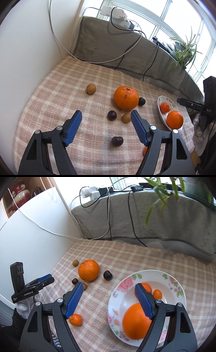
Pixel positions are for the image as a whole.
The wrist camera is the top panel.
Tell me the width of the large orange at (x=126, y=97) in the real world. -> Around 7cm, I'd say.
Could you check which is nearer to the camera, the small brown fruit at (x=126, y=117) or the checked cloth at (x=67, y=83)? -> I'd say the small brown fruit.
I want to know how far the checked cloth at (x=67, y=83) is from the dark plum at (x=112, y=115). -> Best guess: 16cm.
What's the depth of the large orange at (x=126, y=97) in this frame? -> The depth is 20cm.
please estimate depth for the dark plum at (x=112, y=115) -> The dark plum at (x=112, y=115) sits about 19cm away.
